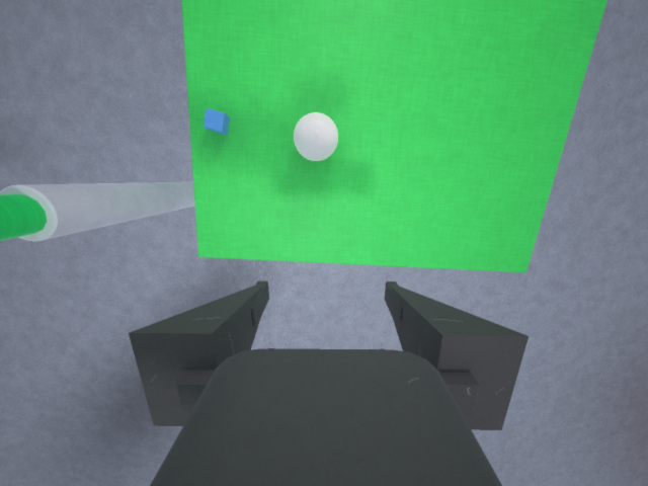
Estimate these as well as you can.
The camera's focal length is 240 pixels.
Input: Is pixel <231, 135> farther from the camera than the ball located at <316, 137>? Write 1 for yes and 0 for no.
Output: 1
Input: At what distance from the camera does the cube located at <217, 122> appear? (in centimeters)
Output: Somewhere near 35.5cm.
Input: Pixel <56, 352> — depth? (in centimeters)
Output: Maybe 135.0cm.
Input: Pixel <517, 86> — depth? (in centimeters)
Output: Close to 38.8cm.
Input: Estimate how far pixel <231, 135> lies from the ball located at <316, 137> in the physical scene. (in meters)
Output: Best guess: 0.150m.
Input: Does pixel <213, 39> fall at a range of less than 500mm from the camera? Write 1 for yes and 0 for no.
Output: 1
